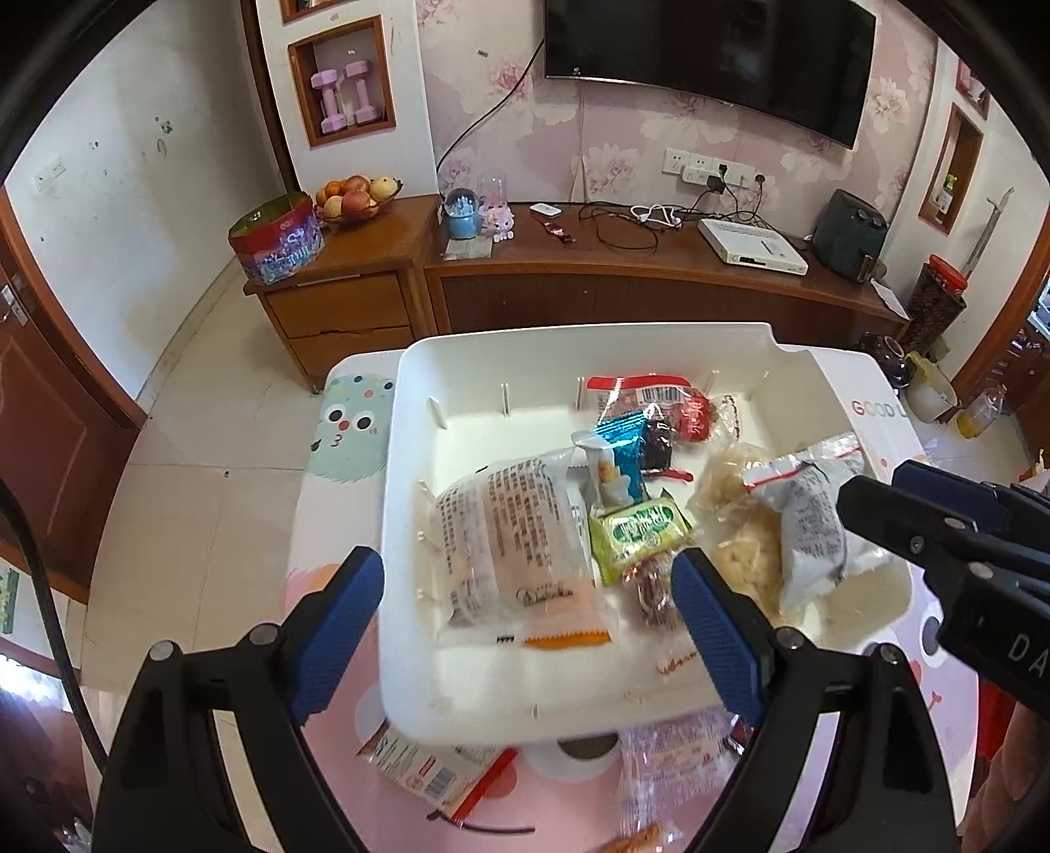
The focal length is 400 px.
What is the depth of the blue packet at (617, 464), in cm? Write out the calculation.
Real size ≈ 5.9 cm
Opposite edges: (606, 421), (629, 505)
Size in pixels = √((629 - 606)² + (505 - 421)²) = 87 px
Depth = focal length × real size / size in pixels = 400 × 5.9 / 87 = 27.1 cm
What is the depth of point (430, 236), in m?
0.98
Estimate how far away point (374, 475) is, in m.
0.31
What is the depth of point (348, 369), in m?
0.38
